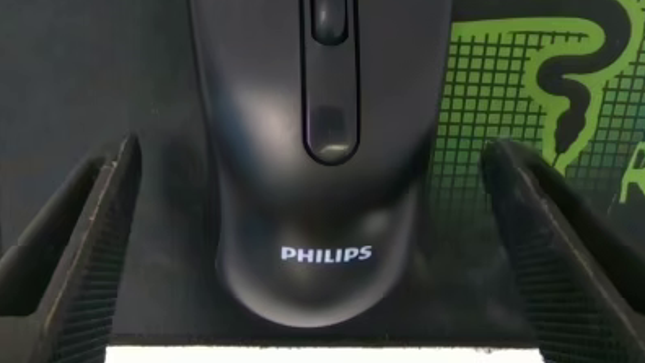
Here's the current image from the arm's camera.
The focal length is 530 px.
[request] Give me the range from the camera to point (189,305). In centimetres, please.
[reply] 15.5
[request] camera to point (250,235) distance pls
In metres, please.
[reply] 0.114
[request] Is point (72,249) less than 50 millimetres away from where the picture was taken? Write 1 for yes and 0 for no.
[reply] 0
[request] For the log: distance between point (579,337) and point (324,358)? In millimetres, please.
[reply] 95
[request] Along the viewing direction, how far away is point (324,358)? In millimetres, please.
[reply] 168
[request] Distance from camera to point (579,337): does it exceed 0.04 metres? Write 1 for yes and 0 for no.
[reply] 1
